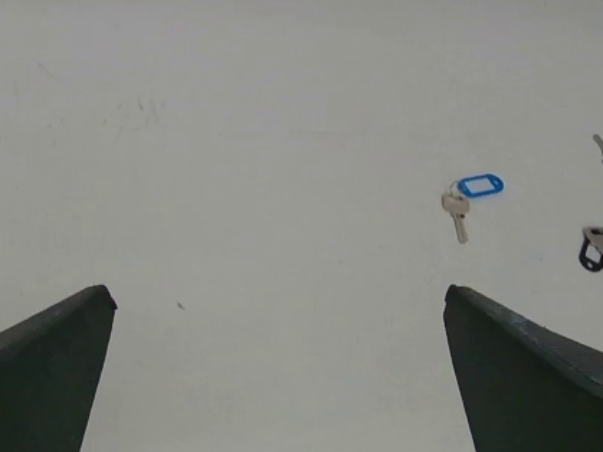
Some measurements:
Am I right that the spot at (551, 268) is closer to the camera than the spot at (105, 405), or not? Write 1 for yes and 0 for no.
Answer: 0
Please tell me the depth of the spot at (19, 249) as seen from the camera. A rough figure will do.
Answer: Roughly 414 mm.
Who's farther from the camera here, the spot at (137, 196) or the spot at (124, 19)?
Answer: The spot at (124, 19).
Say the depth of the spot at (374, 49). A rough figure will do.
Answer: Roughly 620 mm.
